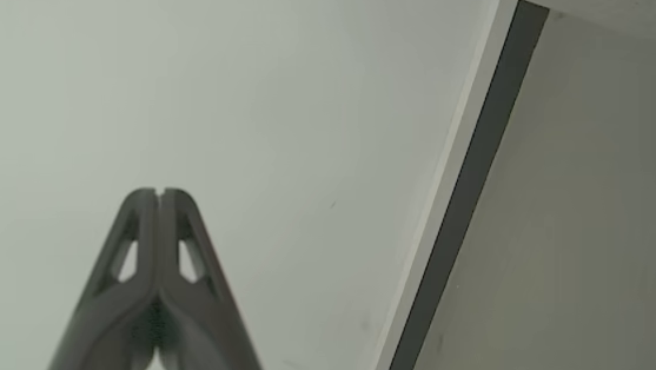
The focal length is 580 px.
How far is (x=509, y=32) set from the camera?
2.365 feet

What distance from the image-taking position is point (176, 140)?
662 mm

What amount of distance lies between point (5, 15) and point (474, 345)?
28.63 inches

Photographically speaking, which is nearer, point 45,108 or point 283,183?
point 45,108

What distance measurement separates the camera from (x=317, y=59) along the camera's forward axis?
671 millimetres

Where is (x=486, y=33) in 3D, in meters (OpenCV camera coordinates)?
(0.174, -0.173, 0.719)

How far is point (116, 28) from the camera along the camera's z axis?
0.583 metres

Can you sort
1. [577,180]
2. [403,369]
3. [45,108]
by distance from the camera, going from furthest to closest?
[403,369], [577,180], [45,108]

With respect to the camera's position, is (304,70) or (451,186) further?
(451,186)

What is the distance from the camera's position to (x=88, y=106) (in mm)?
611

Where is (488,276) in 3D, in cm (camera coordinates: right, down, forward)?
(20.2, 12.0, 84.3)

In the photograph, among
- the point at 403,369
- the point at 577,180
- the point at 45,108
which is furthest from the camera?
the point at 403,369

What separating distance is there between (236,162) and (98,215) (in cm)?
18.5

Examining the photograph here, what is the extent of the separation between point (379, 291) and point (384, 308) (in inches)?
1.24

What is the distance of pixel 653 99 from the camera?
63.4 centimetres

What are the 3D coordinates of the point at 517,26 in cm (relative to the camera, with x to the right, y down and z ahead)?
(20.6, -17.9, 72.0)

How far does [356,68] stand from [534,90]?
233mm

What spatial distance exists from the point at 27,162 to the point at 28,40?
0.147 metres

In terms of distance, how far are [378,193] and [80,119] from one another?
0.385m

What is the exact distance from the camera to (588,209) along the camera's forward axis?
2.304ft

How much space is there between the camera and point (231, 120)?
2.204 feet

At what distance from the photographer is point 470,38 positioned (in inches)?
28.17
